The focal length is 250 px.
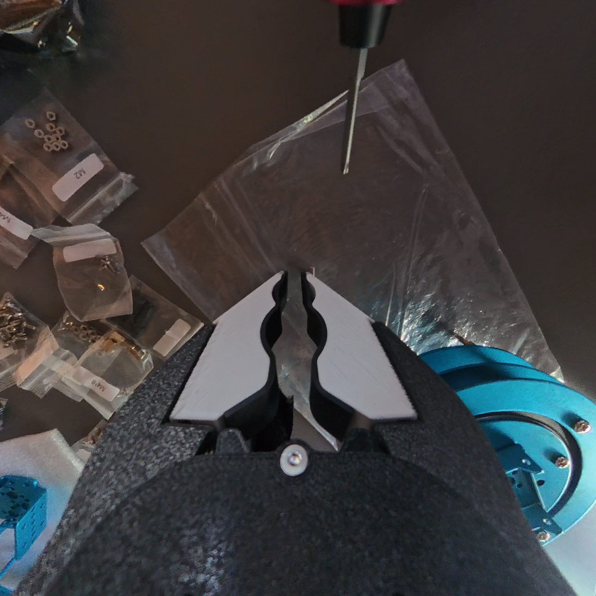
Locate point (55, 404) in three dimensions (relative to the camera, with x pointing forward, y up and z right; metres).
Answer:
(0.182, -0.077, -0.177)

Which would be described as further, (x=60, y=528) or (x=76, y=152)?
(x=76, y=152)

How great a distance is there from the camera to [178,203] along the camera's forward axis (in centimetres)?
14.5

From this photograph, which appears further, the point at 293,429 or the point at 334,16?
the point at 293,429

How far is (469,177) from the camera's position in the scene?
146 mm

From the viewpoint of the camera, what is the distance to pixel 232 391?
0.07m

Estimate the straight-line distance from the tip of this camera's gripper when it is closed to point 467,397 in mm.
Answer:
102

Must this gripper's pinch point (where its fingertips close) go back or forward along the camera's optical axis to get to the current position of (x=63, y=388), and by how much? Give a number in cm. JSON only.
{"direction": "forward", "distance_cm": 2.5}

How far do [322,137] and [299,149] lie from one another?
0.01 m

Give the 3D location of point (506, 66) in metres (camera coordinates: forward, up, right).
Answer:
(0.131, 0.121, 0.109)

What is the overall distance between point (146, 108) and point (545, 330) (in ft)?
0.94

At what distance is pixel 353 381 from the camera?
0.239 feet

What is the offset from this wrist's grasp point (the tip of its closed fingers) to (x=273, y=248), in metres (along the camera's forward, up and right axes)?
(0.002, 0.016, -0.015)

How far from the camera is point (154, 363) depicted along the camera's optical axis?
0.572 ft

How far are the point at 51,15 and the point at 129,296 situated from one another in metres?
0.13

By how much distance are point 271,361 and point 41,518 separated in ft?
0.91

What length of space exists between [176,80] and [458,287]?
0.661ft

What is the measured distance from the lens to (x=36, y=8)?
0.10 meters

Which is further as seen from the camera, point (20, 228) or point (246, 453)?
point (20, 228)

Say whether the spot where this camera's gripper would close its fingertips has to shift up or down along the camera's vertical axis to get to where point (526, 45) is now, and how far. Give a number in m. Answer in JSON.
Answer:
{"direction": "up", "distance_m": 0.115}

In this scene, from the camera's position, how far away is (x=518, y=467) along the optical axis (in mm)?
103

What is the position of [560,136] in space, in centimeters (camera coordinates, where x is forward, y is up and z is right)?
(14.1, 9.1, 14.8)

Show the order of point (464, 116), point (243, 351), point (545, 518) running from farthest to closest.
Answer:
1. point (464, 116)
2. point (545, 518)
3. point (243, 351)

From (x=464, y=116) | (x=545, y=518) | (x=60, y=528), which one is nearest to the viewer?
(x=60, y=528)

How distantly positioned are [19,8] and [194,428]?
17.7cm

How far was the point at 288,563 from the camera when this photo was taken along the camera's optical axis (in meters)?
0.04

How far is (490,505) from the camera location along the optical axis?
49 millimetres
